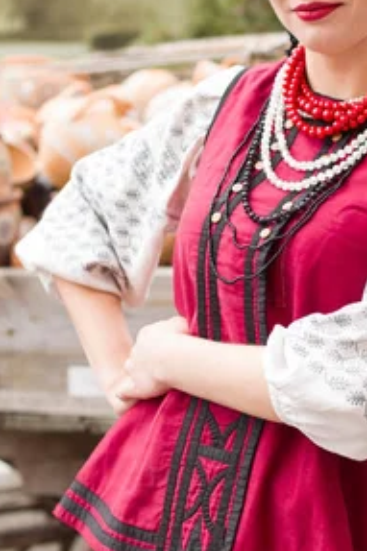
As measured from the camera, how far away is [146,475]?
1704 millimetres

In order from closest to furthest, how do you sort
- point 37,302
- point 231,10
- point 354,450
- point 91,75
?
point 354,450
point 37,302
point 91,75
point 231,10

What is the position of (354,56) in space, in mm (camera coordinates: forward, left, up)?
(1651, -223, 285)

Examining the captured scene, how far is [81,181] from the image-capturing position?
1908mm

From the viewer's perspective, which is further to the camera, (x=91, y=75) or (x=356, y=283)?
(x=91, y=75)

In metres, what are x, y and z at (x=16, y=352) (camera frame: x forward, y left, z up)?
(3.05, 0.40, -0.18)

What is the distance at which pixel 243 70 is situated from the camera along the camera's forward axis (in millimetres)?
1873

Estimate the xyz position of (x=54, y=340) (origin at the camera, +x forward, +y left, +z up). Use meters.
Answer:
(3.02, 0.30, -0.15)

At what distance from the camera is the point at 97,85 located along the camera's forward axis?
4.19 m

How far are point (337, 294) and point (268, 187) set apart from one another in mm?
180

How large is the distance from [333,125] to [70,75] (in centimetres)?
248

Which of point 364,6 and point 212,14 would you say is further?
point 212,14

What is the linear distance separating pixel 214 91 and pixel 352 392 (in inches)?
23.0

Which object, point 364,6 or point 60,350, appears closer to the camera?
point 364,6

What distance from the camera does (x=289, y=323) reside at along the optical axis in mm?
1628

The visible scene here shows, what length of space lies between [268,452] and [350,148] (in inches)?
15.7

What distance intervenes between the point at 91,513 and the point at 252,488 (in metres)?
0.28

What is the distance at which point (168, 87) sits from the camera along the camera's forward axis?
145 inches

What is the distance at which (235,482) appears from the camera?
5.37 feet

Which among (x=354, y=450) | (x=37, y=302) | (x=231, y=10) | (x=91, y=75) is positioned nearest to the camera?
(x=354, y=450)

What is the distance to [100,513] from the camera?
5.80 feet

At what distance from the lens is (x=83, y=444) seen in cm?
322

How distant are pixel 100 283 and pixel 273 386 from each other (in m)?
0.45
